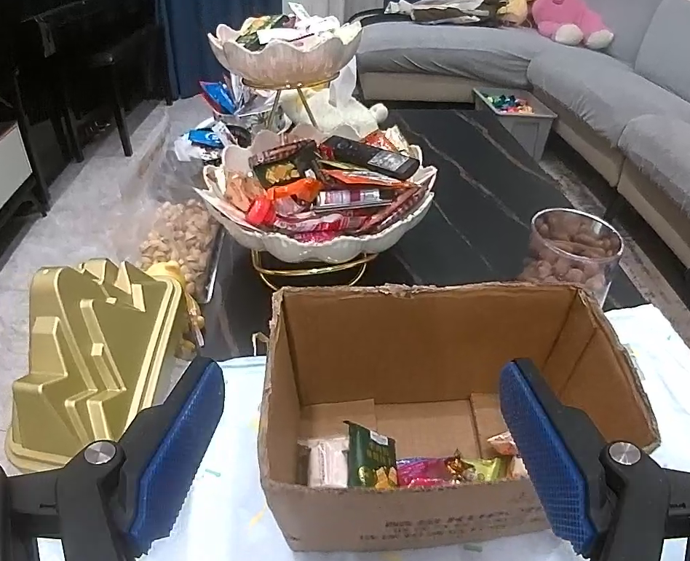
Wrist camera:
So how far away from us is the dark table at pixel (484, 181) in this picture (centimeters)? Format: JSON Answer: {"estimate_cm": 74.5}
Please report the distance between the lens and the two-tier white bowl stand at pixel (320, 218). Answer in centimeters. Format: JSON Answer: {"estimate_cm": 47.8}
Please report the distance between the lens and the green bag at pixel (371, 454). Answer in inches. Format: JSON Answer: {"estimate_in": 13.3}
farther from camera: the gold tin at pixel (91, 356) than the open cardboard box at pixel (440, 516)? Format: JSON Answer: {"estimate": true}
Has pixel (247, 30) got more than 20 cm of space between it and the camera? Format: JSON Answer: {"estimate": true}
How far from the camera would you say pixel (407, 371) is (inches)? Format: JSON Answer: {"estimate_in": 14.8}
